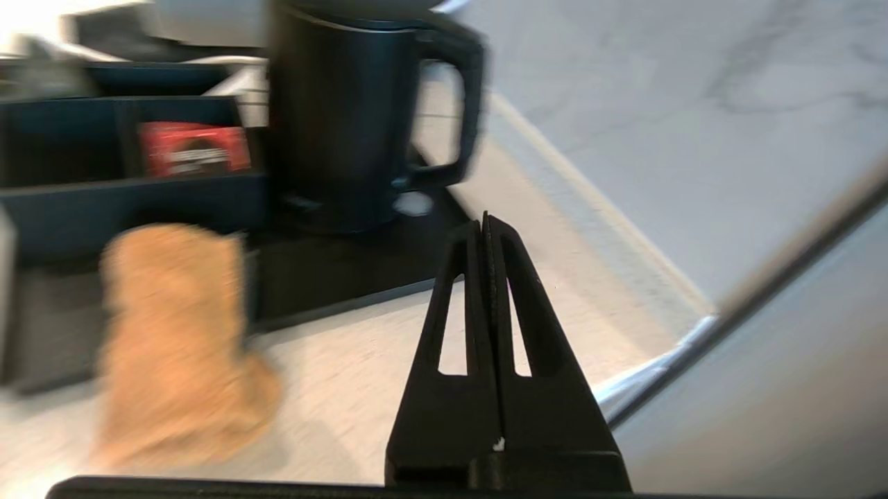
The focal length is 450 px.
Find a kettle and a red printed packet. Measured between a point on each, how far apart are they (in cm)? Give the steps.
Kettle: pixel (352, 47), depth ~ 29.8 cm
Red printed packet: pixel (189, 147), depth ~ 35.9 cm
Difference across the image ~ 15.4 cm
Depth difference = 35.9 - 29.8 = 6.1 cm
Distance = sqrt(difference across the image**2 + depth difference**2) = sqrt(15.4**2 + 6.1**2) = 16.6 cm
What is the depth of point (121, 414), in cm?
23.0
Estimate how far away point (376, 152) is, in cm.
36.1
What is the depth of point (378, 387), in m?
0.312
